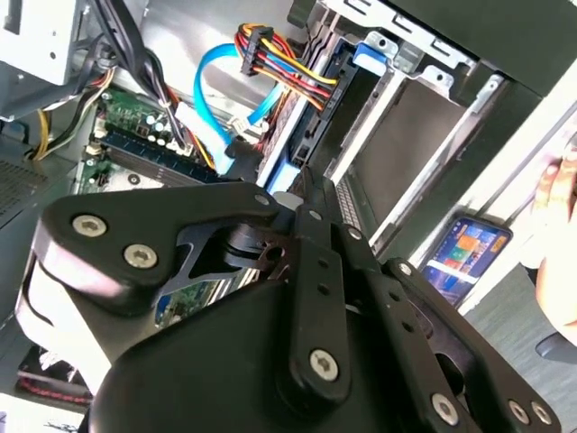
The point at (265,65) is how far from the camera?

18.3 centimeters.

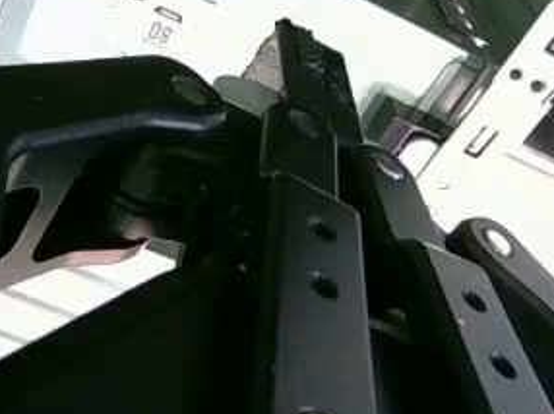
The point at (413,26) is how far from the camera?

21.4 centimeters.

